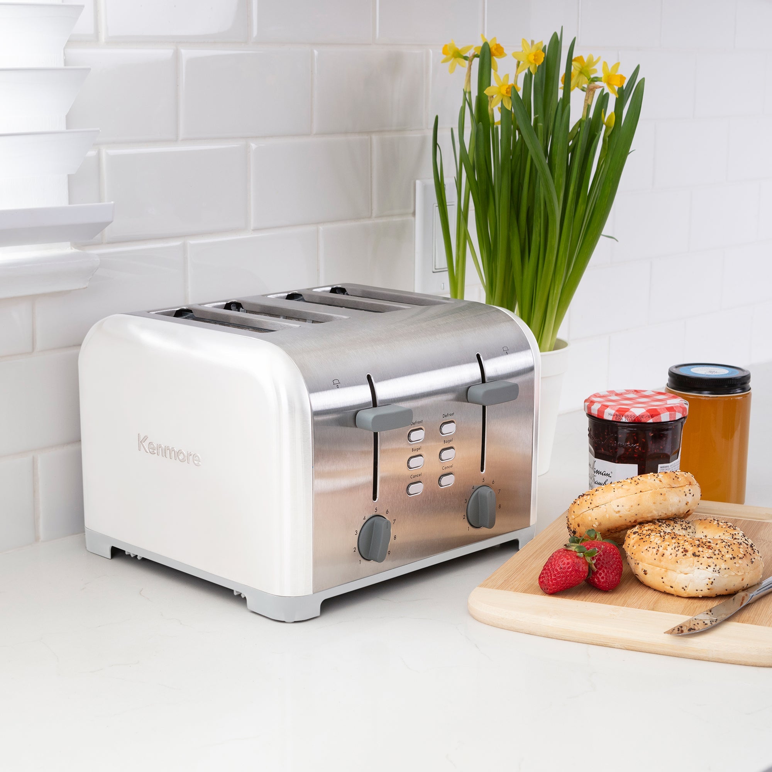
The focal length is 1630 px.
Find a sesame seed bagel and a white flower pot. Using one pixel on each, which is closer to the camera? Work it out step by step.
Sesame seed bagel: pixel (692, 557), depth ≈ 118.5 cm
White flower pot: pixel (550, 400), depth ≈ 152.3 cm
Depths: 118.5 < 152.3
Closer to the camera: sesame seed bagel
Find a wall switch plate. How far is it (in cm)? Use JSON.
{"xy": [435, 244], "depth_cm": 162.6}
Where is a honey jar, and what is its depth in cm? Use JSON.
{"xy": [715, 427], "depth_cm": 139.5}
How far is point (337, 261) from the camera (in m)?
1.541
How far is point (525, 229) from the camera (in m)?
1.485
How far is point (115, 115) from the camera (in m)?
1.347
